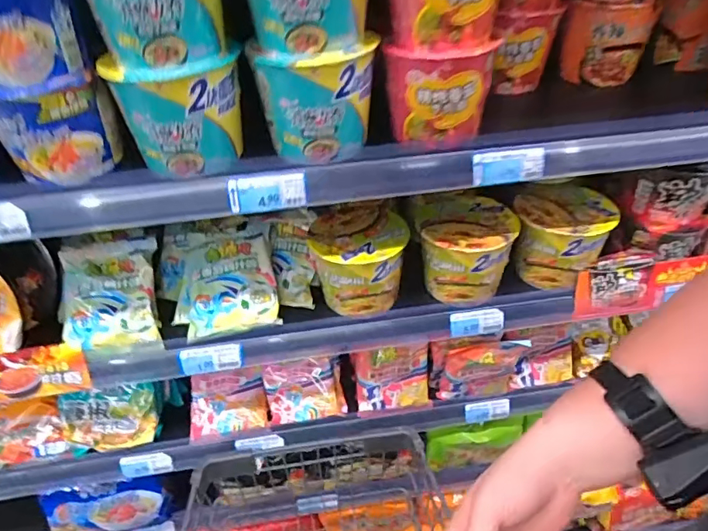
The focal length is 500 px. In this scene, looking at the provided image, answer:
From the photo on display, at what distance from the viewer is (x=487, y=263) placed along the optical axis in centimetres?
66.1

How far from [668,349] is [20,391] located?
0.748 metres

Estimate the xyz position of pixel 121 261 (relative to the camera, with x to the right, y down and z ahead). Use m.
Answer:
(-0.331, -0.006, 0.713)

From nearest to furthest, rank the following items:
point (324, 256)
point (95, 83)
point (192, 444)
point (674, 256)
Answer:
point (95, 83), point (324, 256), point (674, 256), point (192, 444)

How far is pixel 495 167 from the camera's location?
56.8 cm

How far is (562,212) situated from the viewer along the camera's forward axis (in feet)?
2.325

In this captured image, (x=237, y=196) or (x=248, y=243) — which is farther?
(x=248, y=243)

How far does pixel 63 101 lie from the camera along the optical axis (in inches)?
18.86

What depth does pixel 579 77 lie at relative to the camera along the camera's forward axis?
2.266 ft

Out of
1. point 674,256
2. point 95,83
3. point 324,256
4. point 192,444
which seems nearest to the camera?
point 95,83

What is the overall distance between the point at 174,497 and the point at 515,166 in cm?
79.6

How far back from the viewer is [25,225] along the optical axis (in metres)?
0.527

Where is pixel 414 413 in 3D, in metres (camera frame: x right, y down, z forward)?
(0.102, 0.252, 0.859)

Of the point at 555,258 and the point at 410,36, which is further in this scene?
the point at 555,258

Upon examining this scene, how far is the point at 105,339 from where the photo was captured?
675 mm

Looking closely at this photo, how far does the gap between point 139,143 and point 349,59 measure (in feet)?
0.770

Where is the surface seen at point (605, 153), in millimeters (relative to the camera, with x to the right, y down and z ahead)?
(294, -131, 588)

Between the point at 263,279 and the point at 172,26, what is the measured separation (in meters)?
0.358

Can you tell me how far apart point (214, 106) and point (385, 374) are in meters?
0.497

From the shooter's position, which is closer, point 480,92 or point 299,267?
point 480,92

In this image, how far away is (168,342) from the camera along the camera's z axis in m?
0.688

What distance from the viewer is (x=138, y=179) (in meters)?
0.534

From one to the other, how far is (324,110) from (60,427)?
65.5 centimetres
